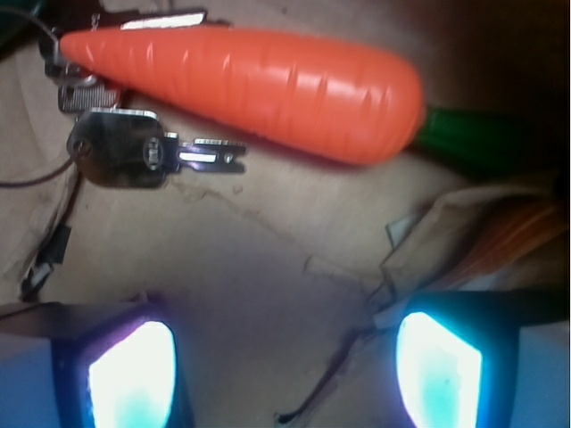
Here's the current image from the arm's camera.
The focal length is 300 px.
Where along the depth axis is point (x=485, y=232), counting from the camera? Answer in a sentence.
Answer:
Looking through the camera, point (x=485, y=232) is about 83mm away.
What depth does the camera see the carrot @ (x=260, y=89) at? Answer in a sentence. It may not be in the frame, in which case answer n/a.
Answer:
The carrot @ (x=260, y=89) lies at roughly 65mm from the camera.
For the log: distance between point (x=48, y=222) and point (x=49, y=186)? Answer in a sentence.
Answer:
The straight-line distance between point (x=48, y=222) and point (x=49, y=186) is 11mm.
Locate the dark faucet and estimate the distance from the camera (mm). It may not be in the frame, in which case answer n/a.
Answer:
n/a
